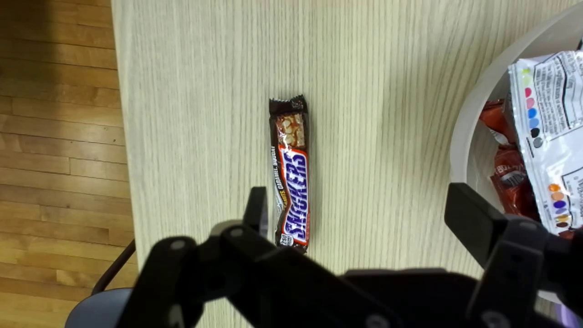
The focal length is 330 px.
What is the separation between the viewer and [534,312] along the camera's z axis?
0.242ft

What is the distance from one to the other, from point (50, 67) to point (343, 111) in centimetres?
101.4

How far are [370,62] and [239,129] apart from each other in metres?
0.126

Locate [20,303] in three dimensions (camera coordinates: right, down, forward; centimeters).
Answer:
(-94.4, 48.0, 115.5)

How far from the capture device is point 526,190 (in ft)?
0.727

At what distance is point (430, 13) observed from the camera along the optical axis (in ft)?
0.881

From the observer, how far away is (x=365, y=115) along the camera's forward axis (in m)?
0.289

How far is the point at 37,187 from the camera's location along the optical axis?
1.034 meters

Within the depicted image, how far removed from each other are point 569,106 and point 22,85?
4.047 feet

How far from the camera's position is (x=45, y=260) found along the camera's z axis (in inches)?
43.55

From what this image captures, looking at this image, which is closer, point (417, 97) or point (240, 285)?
point (240, 285)

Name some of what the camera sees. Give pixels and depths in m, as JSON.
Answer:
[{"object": "table", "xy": [373, 114], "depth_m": 0.288}]

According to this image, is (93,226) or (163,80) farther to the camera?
(93,226)

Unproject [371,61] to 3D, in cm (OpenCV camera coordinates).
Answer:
(6.5, -8.6, 27.9)

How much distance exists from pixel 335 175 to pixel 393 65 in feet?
0.349

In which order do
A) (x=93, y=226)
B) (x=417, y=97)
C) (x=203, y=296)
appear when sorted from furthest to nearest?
(x=93, y=226) → (x=417, y=97) → (x=203, y=296)

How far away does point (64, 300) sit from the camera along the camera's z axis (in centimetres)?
115.0

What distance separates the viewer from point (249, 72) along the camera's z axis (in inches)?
11.31
